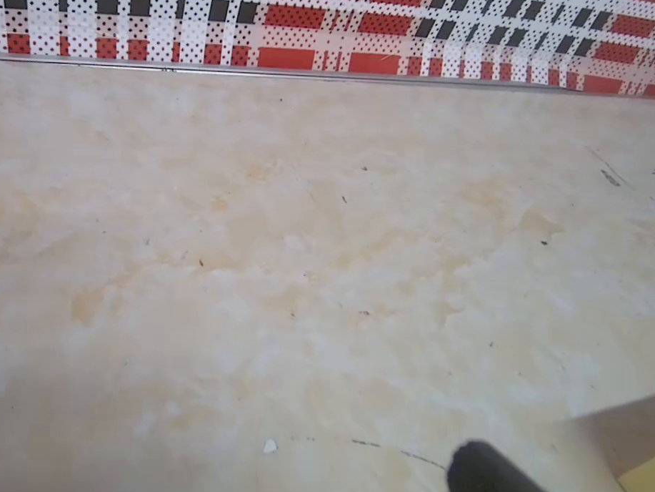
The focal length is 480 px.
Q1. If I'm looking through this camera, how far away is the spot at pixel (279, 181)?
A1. Maybe 35.8 cm.

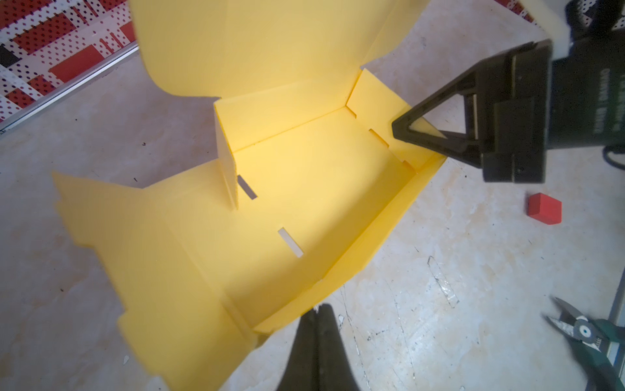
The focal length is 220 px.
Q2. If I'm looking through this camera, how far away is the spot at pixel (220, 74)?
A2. Maybe 10.4 cm.

